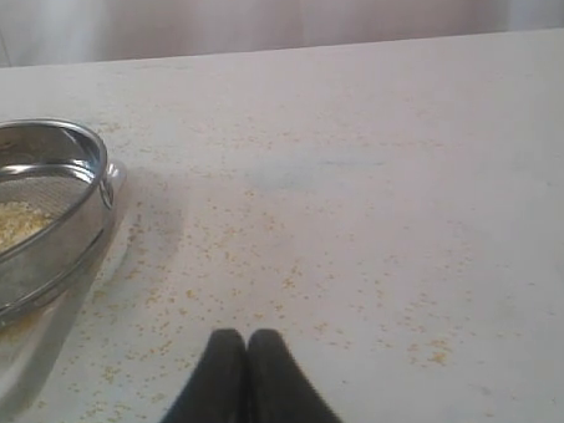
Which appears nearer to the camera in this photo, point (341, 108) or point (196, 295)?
point (196, 295)

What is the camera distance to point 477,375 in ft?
1.017

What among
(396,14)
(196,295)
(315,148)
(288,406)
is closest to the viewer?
(288,406)

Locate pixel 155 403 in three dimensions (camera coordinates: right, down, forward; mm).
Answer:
(-65, 98, 308)

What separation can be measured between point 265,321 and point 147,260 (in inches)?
4.04

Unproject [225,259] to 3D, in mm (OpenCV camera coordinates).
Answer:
(-37, 32, 401)

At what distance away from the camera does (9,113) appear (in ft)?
2.088

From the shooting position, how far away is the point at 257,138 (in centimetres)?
53.9

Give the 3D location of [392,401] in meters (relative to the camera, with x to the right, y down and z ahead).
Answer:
(0.053, 0.091, 0.300)

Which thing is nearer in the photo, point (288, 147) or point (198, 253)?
point (198, 253)

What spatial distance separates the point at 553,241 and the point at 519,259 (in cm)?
2.8

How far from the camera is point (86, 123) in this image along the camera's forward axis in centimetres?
59.7

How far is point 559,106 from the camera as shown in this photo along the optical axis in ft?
1.764

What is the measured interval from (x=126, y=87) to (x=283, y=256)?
0.361m

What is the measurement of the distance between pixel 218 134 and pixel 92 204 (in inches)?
7.48

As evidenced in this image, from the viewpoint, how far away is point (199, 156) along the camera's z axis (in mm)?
521

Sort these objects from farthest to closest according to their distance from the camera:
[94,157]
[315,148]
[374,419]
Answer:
[315,148] > [94,157] > [374,419]

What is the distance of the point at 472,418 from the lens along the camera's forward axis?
0.952 ft

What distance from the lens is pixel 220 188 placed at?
47.6cm

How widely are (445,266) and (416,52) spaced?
35.7cm

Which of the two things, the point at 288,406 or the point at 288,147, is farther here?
the point at 288,147

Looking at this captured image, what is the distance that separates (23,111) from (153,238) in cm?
30.9

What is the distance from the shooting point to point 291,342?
1.101 feet
